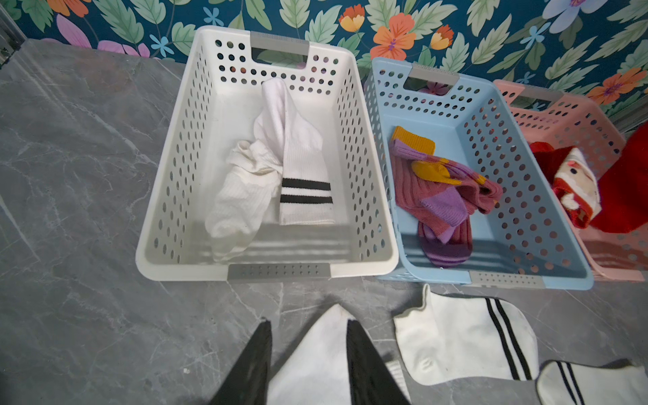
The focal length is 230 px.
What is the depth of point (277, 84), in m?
0.267
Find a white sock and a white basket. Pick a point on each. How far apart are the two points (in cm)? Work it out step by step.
White sock: at (455, 341), depth ≈ 26.0 cm
White basket: at (352, 248), depth ≈ 27.8 cm
Difference across the image ≈ 15.2 cm
Depth difference = 27.8 - 26.0 = 1.8 cm
Distance = √(difference across the image² + depth difference²) = √(15.2² + 1.8²) = 15.3 cm
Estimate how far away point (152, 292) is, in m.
0.226
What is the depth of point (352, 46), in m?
0.383
